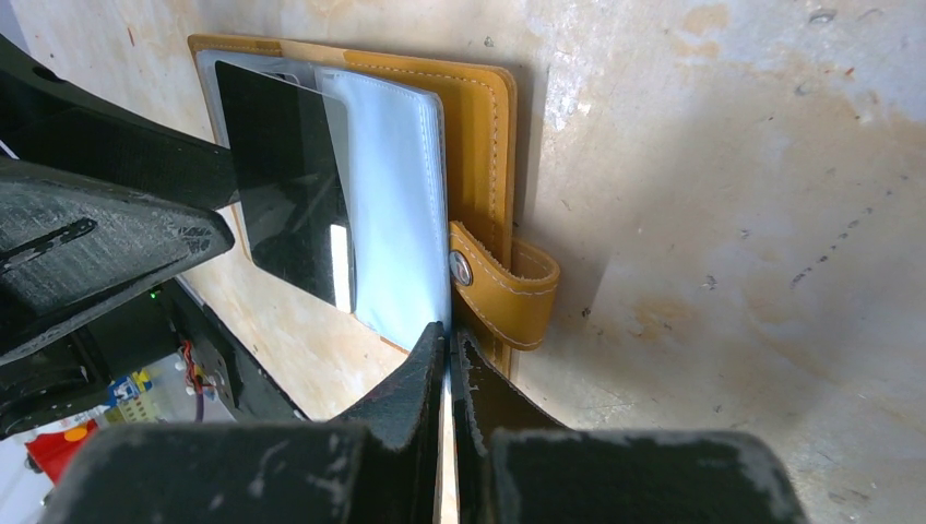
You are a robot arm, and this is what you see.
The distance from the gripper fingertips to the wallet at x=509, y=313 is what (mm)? 41 mm
